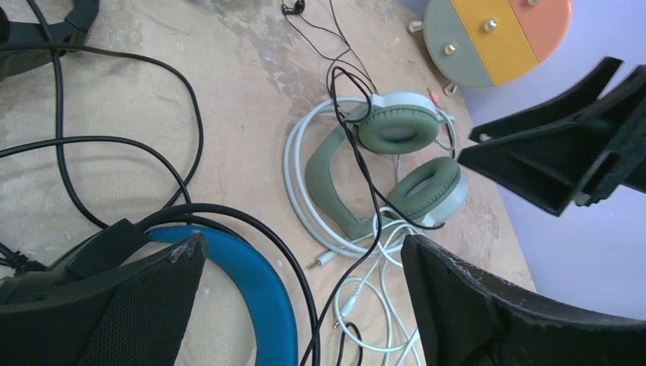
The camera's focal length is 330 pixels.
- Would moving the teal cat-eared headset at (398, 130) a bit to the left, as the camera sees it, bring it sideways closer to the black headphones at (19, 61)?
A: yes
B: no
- A
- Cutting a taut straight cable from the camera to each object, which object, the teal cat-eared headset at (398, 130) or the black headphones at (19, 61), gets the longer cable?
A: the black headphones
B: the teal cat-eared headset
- B
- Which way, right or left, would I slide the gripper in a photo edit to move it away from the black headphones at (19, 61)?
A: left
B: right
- B
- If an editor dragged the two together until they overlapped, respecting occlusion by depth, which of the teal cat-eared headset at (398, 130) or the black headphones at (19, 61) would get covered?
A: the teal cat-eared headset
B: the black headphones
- A
